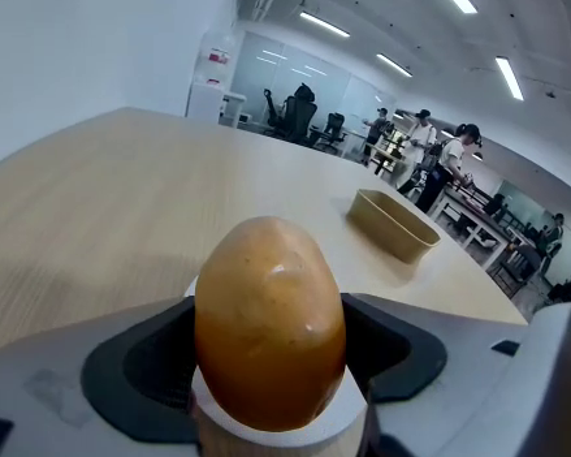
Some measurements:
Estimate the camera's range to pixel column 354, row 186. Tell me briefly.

The depth is 52.3cm.

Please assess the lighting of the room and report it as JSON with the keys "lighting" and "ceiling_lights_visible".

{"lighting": "bright indoor lighting", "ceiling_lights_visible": true}

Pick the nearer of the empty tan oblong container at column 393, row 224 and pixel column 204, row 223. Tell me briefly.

Closer: pixel column 204, row 223

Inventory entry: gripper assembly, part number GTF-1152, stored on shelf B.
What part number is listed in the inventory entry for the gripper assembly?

Part number GTF-1152

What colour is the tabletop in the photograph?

The tabletop is a light tan colour.

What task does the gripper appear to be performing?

The gripper appears to be grasping or handling a smooth, egg-shaped object above a table.

